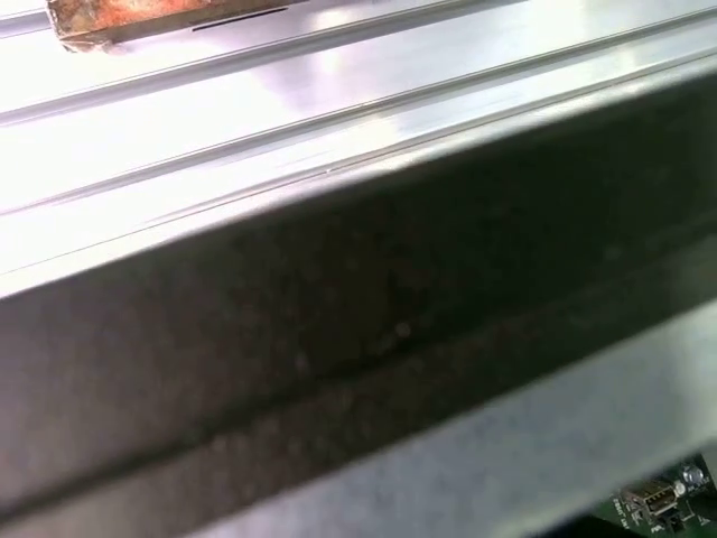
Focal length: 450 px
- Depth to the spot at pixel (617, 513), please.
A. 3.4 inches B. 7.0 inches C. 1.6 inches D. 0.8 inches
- B.
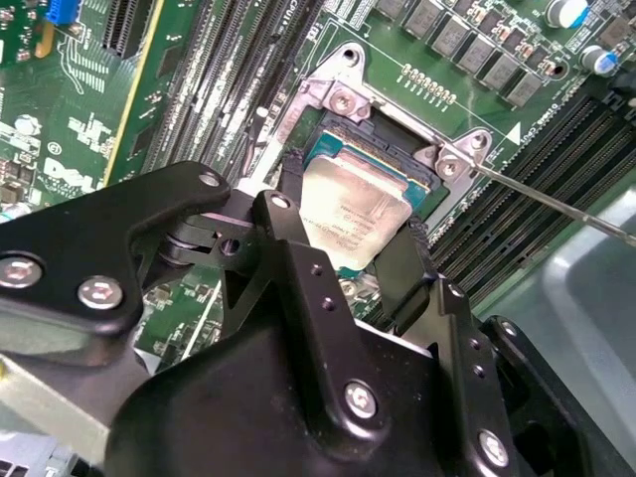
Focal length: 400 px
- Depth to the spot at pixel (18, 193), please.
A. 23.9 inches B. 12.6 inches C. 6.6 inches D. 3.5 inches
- C.
